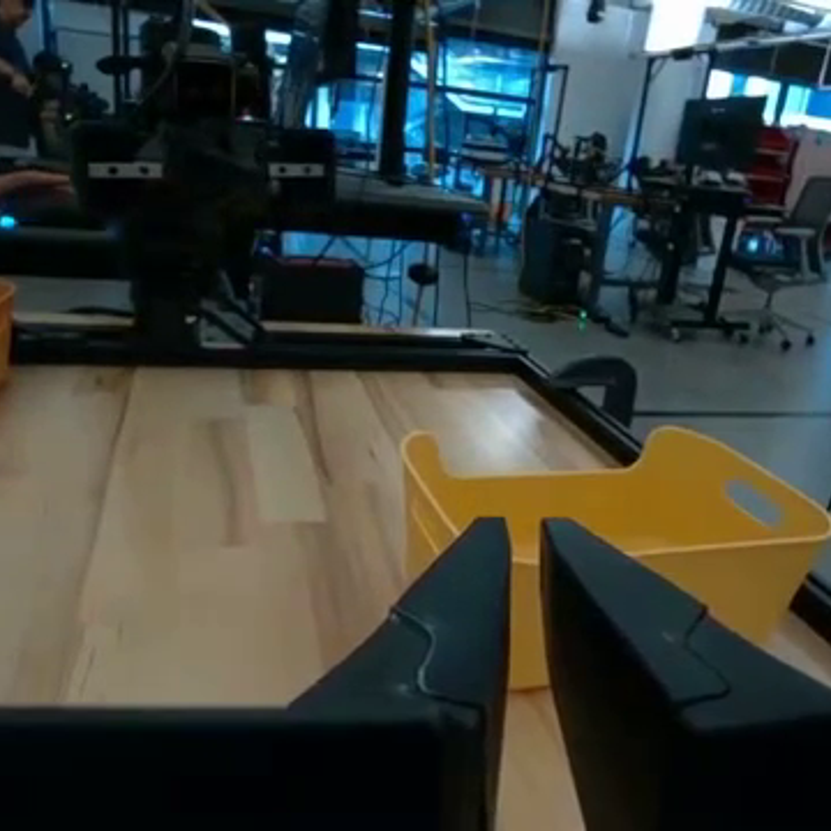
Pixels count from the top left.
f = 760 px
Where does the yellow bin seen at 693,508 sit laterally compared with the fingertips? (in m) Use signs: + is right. +0.141
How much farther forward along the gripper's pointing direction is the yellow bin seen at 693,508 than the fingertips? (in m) 0.314
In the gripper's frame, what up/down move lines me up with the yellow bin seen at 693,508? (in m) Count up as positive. -0.155
